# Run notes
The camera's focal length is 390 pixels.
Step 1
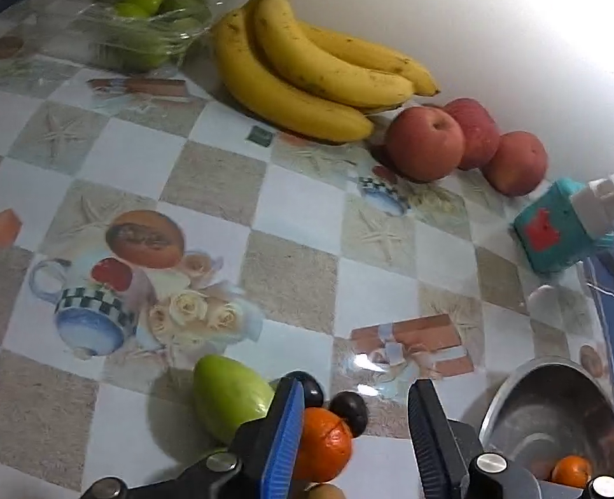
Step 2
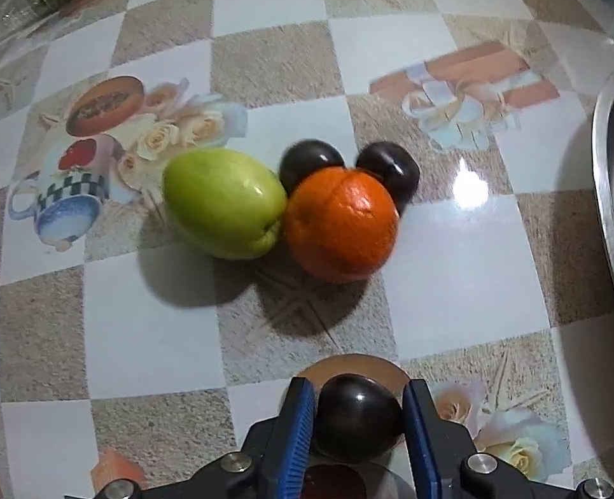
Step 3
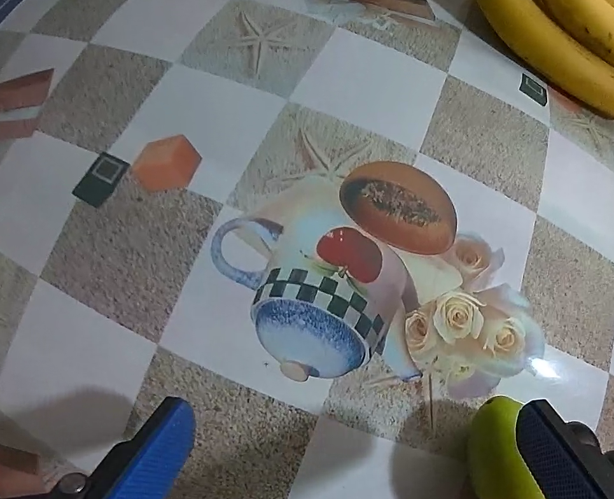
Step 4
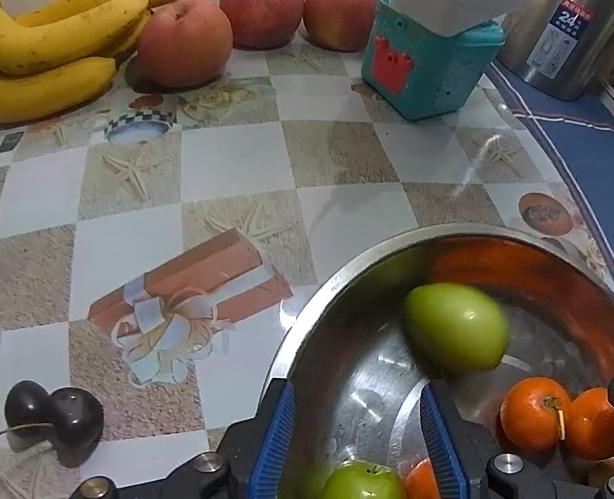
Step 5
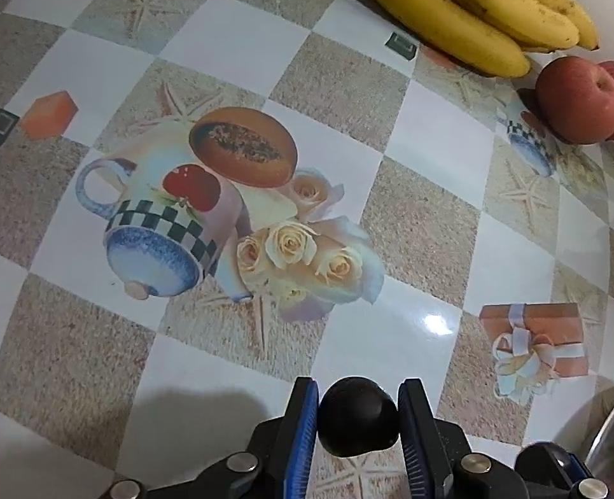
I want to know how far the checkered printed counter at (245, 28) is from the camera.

19.7 cm

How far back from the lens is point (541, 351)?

19.5 cm

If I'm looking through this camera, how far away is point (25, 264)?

13.8 cm

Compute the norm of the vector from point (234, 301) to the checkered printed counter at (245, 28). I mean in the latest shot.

15.3 cm

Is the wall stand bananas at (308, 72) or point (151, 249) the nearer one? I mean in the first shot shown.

Point (151, 249)

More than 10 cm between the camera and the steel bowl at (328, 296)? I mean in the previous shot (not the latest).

Yes

